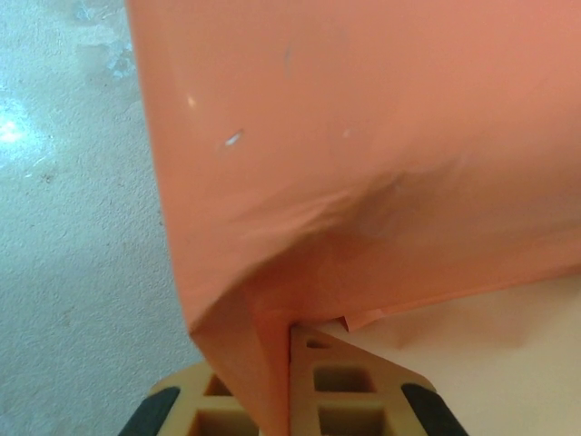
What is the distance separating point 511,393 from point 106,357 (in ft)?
0.38

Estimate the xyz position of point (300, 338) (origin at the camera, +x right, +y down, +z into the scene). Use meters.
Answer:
(0.003, 0.029, 0.084)

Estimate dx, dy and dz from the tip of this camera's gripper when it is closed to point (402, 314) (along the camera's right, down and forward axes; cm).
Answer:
(3.4, -0.5, 1.1)

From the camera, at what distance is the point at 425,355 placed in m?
0.10

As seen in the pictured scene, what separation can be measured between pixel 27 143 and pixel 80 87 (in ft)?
0.09

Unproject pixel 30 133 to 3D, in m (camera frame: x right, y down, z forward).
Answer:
(-0.090, -0.028, 0.122)

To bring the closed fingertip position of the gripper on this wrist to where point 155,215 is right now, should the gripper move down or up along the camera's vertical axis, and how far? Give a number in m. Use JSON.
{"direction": "up", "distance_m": 0.034}

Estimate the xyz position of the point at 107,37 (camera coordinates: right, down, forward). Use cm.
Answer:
(-6.9, -6.8, 13.4)

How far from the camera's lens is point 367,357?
0.07 meters

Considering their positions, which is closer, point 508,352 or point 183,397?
point 183,397

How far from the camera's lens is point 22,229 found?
4.40 inches

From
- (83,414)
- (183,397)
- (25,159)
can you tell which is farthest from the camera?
(25,159)

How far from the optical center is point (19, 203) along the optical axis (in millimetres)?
115

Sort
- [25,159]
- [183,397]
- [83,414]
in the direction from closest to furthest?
[183,397]
[83,414]
[25,159]

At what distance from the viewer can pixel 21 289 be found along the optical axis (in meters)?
0.11

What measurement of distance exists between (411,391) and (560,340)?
0.07 m

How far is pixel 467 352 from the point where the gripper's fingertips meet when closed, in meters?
0.05

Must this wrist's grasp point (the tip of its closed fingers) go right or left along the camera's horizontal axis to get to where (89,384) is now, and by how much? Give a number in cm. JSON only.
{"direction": "left", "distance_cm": 5.6}

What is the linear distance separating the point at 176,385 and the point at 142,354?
0.04 m

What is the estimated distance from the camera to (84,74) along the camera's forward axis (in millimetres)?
129

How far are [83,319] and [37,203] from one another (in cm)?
4.2

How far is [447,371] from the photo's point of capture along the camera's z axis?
9.9cm

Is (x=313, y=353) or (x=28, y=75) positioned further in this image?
(x=28, y=75)

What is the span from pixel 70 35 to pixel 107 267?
94 millimetres

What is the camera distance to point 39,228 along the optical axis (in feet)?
0.37

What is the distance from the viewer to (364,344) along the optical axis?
0.10 m

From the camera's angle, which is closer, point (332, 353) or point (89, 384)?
point (332, 353)
